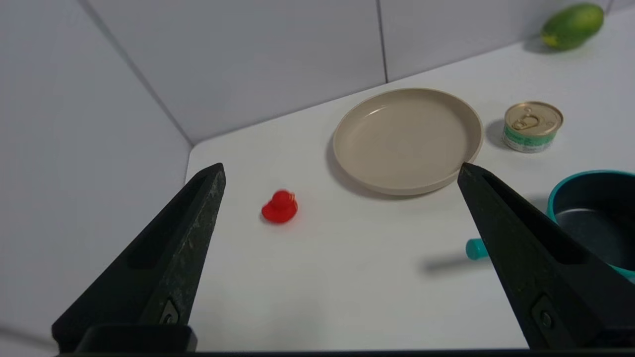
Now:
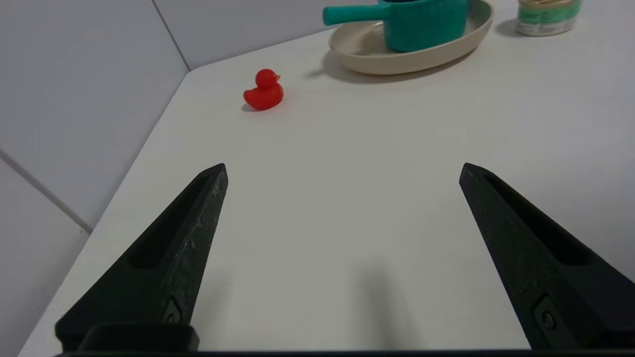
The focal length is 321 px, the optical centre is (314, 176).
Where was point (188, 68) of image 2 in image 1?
[191, 144]
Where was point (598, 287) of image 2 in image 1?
on the gripper
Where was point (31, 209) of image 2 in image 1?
out of view
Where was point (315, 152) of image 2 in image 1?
[335, 287]
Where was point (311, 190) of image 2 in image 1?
[339, 335]
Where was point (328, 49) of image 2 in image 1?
[330, 137]
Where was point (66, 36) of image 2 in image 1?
[96, 189]
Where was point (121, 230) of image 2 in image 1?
out of view
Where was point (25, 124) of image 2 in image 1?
hidden
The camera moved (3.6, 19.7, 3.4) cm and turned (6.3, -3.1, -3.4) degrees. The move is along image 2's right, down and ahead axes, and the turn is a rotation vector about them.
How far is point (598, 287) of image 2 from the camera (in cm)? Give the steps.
Same point in image 1: it moves with the camera, so can't triangulate
Depth ≈ 6.8 cm
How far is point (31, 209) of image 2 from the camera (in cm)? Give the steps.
Same point in image 1: out of view, so can't triangulate
Depth ≈ 27.0 cm
